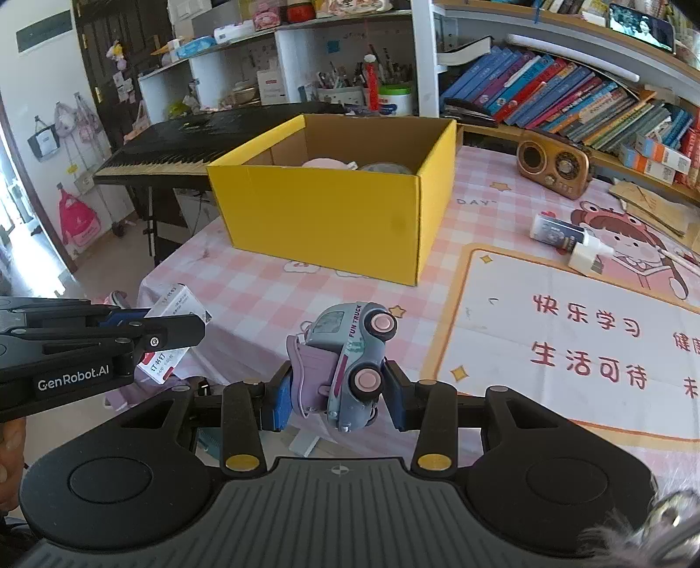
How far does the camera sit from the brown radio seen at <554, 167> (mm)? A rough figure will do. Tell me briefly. Roughly 420 millimetres from the viewpoint.
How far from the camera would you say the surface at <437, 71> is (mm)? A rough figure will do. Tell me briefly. 560 millimetres or so.
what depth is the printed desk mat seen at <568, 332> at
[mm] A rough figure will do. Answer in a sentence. It's about 251 millimetres away.
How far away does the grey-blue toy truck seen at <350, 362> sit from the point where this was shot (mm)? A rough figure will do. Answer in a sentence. Its depth is about 123 millimetres.
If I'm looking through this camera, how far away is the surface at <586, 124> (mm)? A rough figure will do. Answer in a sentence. Its depth is about 495 millimetres.
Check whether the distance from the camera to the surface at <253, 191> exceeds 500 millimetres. no
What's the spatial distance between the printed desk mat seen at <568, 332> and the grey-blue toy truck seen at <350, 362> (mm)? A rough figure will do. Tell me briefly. Around 250 millimetres, point to point.
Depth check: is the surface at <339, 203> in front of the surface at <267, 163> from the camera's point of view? yes
